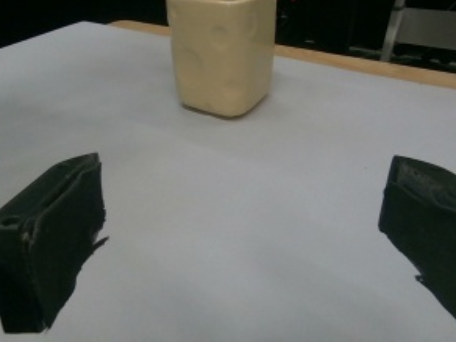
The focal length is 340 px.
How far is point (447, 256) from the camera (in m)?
0.070
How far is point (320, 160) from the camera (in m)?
0.279
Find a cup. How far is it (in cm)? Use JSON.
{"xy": [222, 46], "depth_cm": 28.8}
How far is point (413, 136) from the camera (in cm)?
29.6
